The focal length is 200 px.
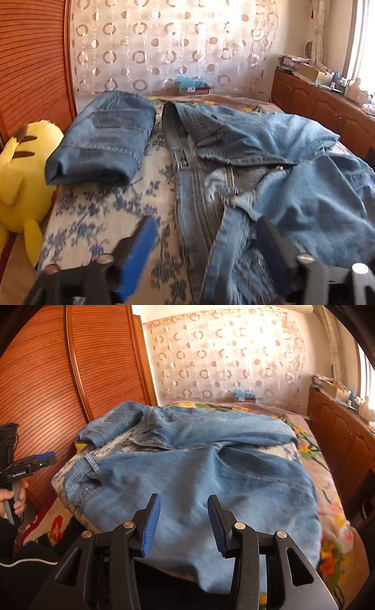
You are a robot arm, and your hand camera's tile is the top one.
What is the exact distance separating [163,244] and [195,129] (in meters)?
0.24

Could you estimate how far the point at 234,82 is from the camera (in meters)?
2.14

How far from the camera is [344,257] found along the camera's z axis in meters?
0.15

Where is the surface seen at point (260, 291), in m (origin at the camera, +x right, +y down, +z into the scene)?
(0.069, 0.135, 0.148)

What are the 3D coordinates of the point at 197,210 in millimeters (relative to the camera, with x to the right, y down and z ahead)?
(12, 74, 243)

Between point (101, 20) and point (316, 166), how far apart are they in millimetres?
2206

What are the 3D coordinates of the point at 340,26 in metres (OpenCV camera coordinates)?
(1.585, -1.436, 1.317)

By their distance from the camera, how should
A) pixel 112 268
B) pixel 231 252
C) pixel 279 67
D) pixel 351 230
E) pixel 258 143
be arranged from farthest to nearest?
1. pixel 279 67
2. pixel 258 143
3. pixel 351 230
4. pixel 231 252
5. pixel 112 268

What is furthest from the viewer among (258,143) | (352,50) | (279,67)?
(279,67)

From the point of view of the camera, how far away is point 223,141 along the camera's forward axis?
14.42 inches

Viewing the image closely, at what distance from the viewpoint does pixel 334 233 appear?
0.18 m

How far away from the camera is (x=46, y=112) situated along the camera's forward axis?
0.82 metres

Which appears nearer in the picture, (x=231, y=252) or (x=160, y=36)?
(x=231, y=252)

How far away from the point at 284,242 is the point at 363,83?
6.667 feet

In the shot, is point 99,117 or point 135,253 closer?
point 135,253

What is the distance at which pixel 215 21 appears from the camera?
175.9 cm

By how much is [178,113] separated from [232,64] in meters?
1.93

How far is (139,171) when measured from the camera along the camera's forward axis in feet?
1.05

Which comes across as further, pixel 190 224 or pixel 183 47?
pixel 183 47

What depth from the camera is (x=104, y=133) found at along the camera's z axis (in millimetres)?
311

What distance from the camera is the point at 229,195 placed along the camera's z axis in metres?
0.26

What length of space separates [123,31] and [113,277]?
2.18 m

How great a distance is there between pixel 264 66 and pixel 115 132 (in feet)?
7.42
